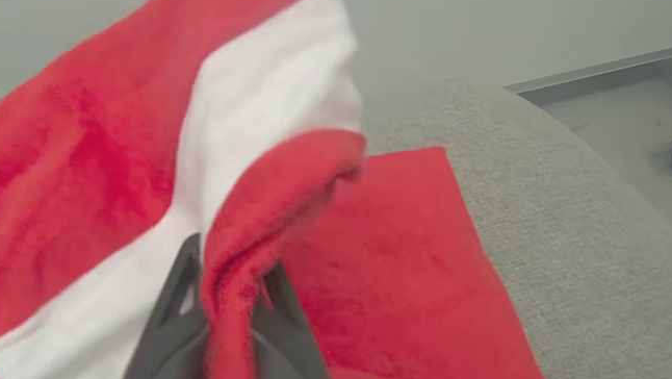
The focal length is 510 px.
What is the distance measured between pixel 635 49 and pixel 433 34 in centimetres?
31.2

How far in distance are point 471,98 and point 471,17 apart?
363mm

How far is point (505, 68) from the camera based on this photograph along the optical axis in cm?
70.9

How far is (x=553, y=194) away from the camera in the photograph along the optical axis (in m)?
0.258

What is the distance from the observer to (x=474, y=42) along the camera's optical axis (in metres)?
0.660

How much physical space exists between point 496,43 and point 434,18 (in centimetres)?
10.2

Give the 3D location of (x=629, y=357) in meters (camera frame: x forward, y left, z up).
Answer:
(0.206, -0.103, -0.061)

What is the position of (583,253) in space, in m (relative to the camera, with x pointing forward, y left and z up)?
(0.238, -0.099, -0.027)

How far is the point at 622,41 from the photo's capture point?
2.456 feet

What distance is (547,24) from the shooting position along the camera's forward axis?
2.228ft

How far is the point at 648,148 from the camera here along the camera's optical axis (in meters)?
0.785

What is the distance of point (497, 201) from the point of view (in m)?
0.253

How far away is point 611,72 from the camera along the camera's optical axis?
2.619 ft

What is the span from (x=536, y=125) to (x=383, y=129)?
7.8 centimetres

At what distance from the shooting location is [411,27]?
2.002 feet

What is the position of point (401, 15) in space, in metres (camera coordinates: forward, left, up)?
(0.592, -0.066, 0.190)
